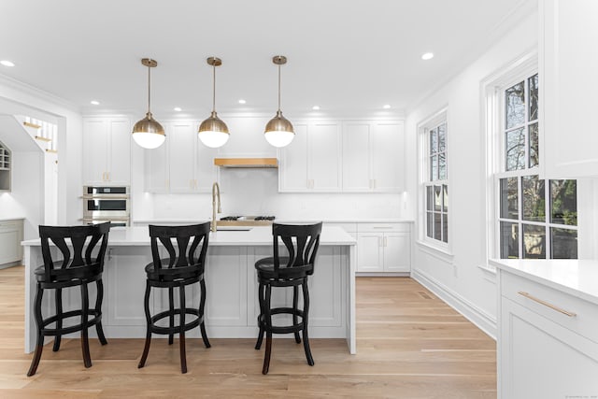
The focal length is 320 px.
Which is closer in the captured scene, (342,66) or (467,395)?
(467,395)

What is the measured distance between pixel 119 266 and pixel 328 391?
197 cm

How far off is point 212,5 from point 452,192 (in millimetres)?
2998

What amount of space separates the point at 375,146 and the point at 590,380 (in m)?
4.40

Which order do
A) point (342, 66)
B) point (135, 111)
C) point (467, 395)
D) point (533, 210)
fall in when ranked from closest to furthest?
point (467, 395) < point (533, 210) < point (342, 66) < point (135, 111)

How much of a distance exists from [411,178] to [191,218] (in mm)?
3739

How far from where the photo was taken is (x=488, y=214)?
2924 mm

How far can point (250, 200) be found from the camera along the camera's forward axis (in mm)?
5473

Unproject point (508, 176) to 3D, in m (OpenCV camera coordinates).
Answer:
(1.80, -0.20, 2.72)

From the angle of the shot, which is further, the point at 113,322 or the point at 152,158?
the point at 152,158

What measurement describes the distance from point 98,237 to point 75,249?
16 cm

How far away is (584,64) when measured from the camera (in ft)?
4.54

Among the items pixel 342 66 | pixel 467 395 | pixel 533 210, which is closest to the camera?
pixel 467 395

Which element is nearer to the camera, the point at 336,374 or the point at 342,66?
the point at 336,374

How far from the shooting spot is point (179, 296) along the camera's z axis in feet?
8.07

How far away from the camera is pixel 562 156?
1500mm

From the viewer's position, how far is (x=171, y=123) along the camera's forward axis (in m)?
5.23

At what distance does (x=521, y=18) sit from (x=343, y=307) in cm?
267

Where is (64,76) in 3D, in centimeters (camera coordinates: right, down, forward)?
(-276, -145, 373)

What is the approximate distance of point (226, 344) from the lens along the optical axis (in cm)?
262

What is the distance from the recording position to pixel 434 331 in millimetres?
2906

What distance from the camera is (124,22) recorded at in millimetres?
2586

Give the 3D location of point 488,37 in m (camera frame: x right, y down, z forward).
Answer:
(1.65, -1.41, 2.75)
